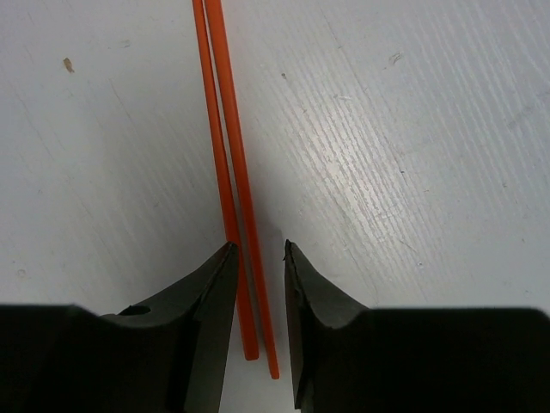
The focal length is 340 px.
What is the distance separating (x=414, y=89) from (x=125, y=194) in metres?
0.145

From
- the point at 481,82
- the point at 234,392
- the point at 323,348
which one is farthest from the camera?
the point at 234,392

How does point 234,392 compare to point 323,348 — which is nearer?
point 323,348

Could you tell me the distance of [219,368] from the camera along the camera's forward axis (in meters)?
0.101

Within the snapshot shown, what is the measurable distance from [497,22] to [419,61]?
0.123ft

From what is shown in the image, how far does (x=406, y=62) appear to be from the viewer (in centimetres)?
15.2

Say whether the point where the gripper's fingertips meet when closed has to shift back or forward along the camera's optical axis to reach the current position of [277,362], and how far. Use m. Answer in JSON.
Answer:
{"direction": "forward", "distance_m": 0.021}

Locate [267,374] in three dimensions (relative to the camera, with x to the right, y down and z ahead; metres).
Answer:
(-0.004, 0.084, 0.172)

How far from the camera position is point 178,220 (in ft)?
0.535

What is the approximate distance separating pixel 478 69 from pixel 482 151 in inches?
1.46

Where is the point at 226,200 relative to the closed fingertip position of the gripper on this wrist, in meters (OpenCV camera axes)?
(-0.017, -0.022, 0.011)

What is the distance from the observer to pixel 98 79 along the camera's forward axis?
0.156m

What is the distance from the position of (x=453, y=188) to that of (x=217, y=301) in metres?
0.124

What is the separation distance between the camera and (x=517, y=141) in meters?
0.155

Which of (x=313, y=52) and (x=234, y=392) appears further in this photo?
(x=234, y=392)

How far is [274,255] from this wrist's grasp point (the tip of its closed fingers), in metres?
0.017

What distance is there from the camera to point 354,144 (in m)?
0.157

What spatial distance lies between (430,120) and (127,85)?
14.2 centimetres

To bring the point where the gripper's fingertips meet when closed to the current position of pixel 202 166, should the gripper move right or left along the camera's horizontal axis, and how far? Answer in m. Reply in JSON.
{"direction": "left", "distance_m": 0.028}

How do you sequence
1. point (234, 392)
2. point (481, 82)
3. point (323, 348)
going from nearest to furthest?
point (323, 348)
point (481, 82)
point (234, 392)

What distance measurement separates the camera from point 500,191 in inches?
6.23

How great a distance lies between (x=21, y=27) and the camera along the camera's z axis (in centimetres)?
15.4

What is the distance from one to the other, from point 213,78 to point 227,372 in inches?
5.70

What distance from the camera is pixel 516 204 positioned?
0.521 ft

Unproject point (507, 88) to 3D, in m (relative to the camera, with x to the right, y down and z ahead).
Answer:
(0.107, -0.057, 0.153)

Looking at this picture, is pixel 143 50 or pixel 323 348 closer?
pixel 323 348

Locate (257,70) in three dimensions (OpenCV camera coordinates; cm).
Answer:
(-0.8, -6.5, 15.4)
